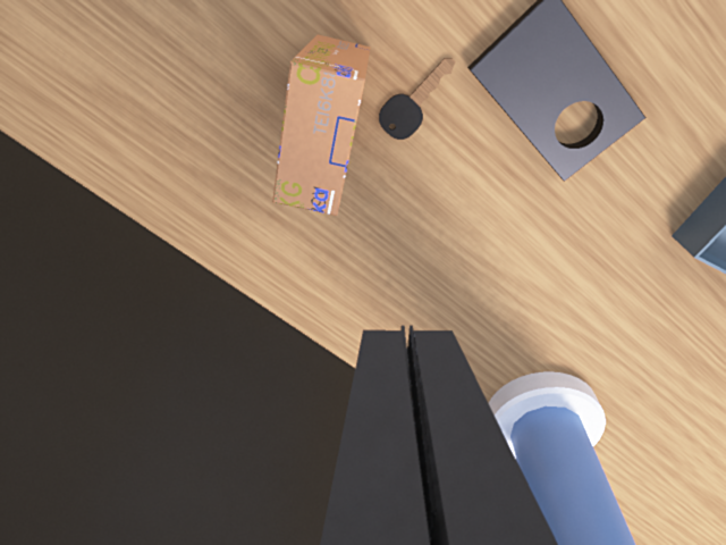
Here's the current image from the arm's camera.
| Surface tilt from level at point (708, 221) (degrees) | 90 |
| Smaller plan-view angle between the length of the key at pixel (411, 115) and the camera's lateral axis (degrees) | 48 |
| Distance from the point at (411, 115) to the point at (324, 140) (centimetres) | 10.1 |
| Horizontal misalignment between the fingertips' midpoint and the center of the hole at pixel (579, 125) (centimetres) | 10.7 |
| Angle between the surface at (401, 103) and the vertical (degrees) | 90 |
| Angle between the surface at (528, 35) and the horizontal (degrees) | 0 |
